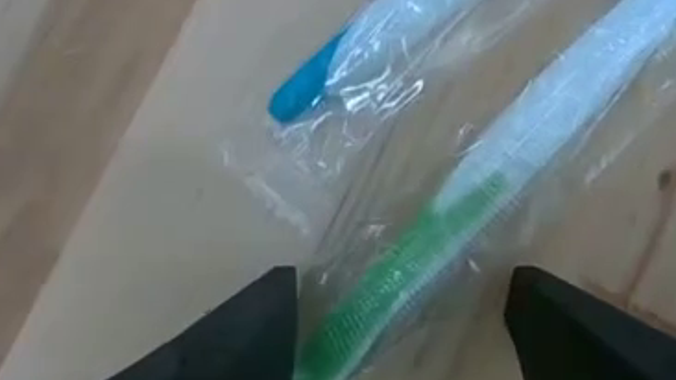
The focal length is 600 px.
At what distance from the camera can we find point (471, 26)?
0.101m

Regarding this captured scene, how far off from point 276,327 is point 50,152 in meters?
0.055

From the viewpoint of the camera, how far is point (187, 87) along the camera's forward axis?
0.105 m

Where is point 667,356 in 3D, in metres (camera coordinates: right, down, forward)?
(0.039, 0.020, 0.070)

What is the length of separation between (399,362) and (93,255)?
0.056m

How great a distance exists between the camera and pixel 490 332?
9.9 centimetres

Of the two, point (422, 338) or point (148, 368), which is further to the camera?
point (422, 338)

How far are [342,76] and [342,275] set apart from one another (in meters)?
0.034

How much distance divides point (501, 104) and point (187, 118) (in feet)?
0.178

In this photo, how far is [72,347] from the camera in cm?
10.6

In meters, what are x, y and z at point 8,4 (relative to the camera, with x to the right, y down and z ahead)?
(-0.059, -0.034, 0.109)

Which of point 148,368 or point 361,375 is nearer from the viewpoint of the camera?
point 148,368

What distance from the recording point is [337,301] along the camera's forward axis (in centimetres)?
10.2

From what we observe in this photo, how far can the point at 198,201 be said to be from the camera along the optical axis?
10.5 centimetres

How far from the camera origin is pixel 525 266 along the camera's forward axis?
9.9cm

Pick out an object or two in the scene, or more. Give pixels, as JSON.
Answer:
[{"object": "clear plastic wrapper", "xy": [543, 135]}]

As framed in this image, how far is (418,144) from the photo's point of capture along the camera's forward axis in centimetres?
10.1
